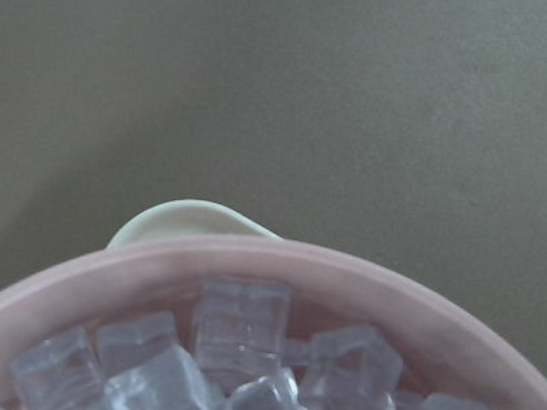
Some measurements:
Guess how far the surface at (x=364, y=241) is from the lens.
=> 252 millimeters
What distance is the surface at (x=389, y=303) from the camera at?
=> 163 millimeters
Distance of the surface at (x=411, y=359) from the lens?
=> 183 millimeters
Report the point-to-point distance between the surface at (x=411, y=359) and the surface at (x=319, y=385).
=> 28 millimeters
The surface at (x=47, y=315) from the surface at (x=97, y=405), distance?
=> 31 millimeters
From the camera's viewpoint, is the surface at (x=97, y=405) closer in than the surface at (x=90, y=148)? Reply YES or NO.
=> YES
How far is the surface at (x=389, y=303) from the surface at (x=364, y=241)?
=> 90 millimeters
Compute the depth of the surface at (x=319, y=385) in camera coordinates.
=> 182 millimeters
